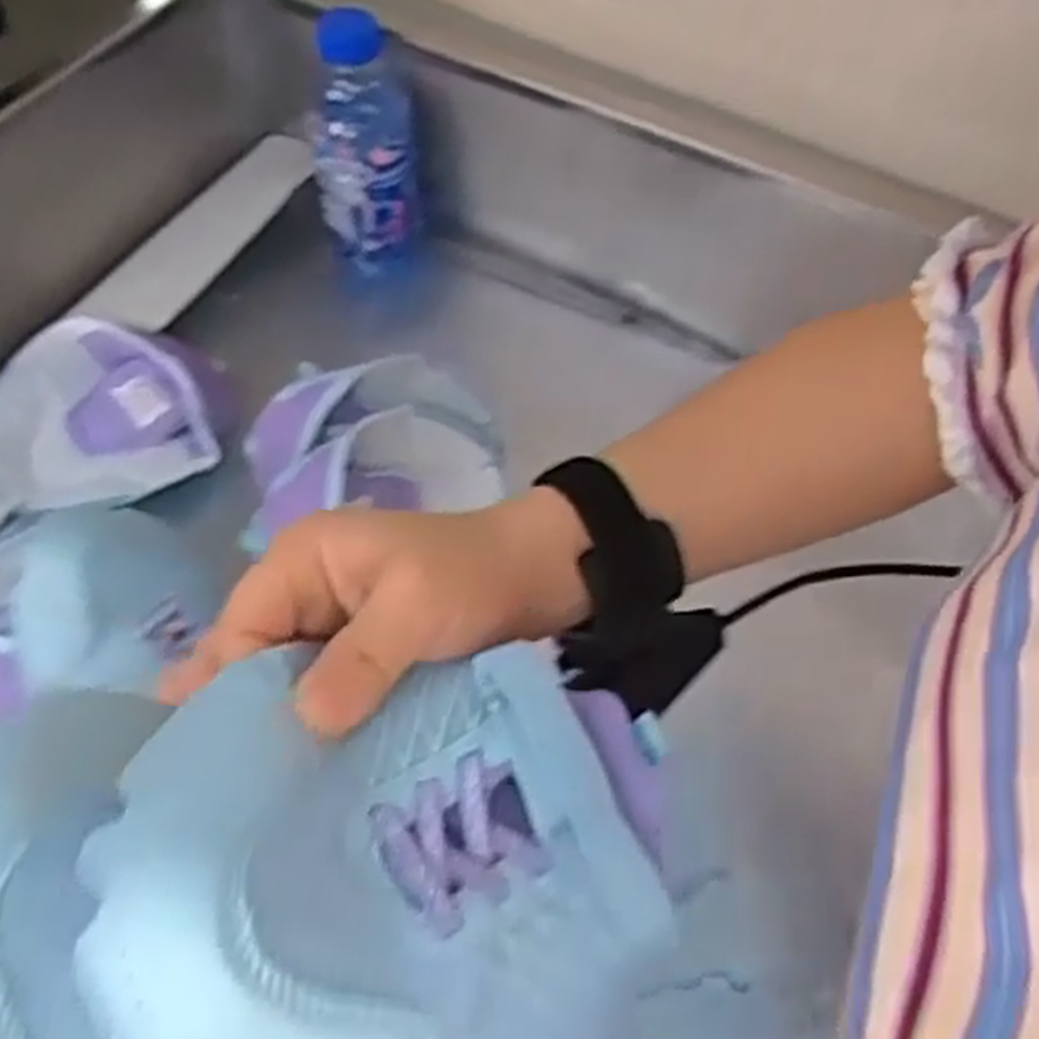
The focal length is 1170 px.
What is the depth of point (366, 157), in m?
0.799
